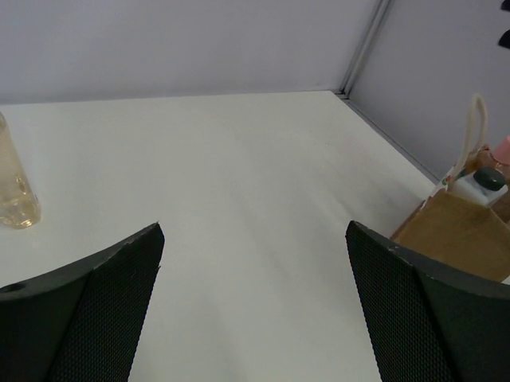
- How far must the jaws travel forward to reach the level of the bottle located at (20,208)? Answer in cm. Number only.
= 15.1
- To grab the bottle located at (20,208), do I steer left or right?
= left
